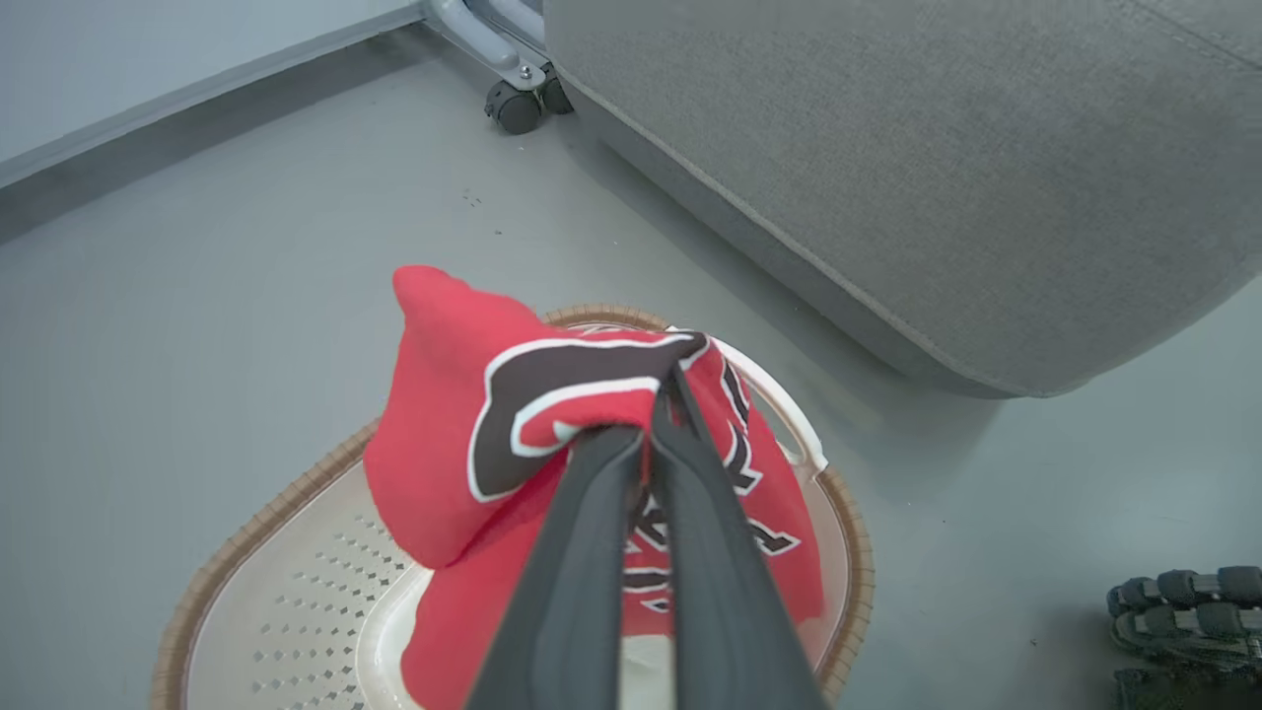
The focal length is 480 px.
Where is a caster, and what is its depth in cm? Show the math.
Pixel: (515, 111)
Edges: (487, 99), (538, 119)
Span in pixels = √((538 - 487)² + (119 - 99)²) = 55 px
Real span ≈ 6.2 cm
Distance from the camera = focal length · real span / span in pixels = 480 · 6.2 / 55 = 54.1 cm
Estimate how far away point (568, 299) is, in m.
0.47
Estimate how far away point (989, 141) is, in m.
0.25
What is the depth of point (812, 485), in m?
0.26
